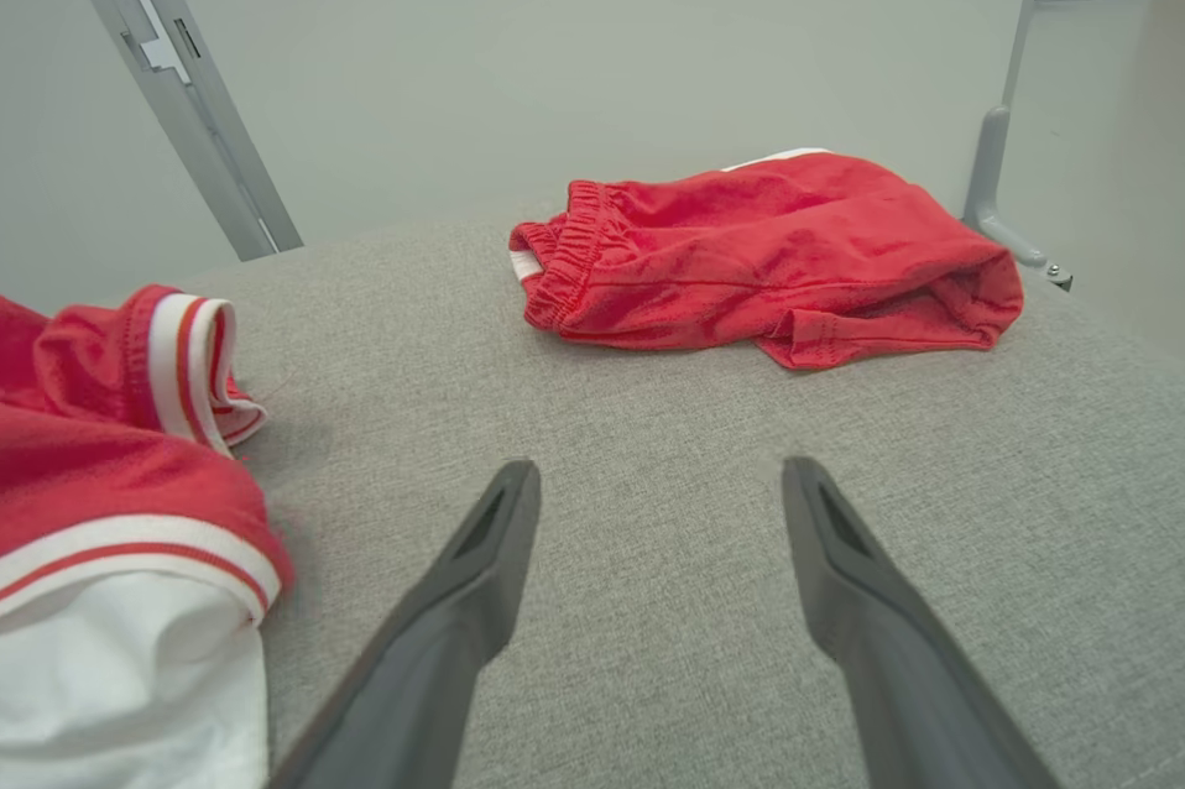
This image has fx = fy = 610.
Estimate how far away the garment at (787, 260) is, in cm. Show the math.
Physical size ≈ 18.6 cm
Opposite edges: (527, 291), (985, 238)
Apparent size = √((985 - 527)² + (291 - 238)²) = 461 px
Distance from the camera = focal length × physical size / apparent size = 610 × 18.6 / 461 = 24.6 cm
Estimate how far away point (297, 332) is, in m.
0.308
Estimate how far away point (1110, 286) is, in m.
1.492
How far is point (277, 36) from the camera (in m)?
0.558
